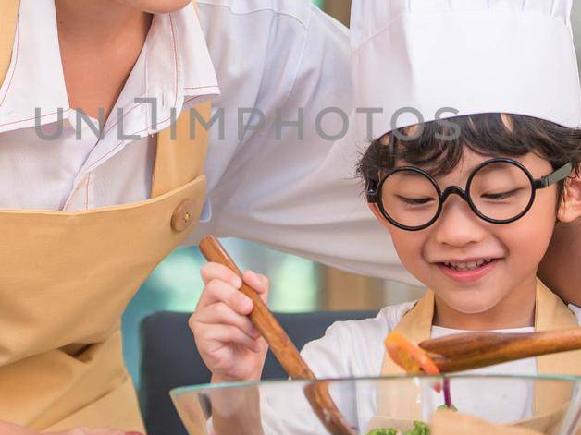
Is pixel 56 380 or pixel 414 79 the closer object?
pixel 414 79

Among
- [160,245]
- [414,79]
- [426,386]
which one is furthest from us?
[160,245]

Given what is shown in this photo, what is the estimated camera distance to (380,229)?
1.54m

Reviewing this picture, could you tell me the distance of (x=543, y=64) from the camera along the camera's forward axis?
1.21 m

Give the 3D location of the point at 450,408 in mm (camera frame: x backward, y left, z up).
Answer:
(-776, -79, -94)

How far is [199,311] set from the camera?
106 cm

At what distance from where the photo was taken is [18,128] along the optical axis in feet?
4.21

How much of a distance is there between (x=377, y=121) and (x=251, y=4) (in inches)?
11.0

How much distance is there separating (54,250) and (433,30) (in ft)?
1.22

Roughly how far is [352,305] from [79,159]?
3.24 metres

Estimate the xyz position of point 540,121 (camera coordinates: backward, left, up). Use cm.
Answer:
(-125, -20, 8)

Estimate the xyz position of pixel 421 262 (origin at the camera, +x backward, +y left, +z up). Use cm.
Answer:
(-128, -11, -4)

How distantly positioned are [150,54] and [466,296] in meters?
0.35

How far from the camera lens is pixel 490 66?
1.18 metres

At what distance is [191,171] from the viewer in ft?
4.60

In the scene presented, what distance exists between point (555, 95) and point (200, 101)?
0.33 metres

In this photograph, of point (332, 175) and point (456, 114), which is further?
point (332, 175)

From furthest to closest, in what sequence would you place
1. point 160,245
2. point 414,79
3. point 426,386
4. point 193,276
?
point 193,276, point 160,245, point 414,79, point 426,386

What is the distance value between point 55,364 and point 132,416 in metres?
0.14

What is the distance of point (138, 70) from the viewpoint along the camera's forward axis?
1356 mm

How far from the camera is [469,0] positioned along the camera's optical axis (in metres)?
1.19

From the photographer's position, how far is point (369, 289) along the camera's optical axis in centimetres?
463

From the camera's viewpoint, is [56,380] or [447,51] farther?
[56,380]
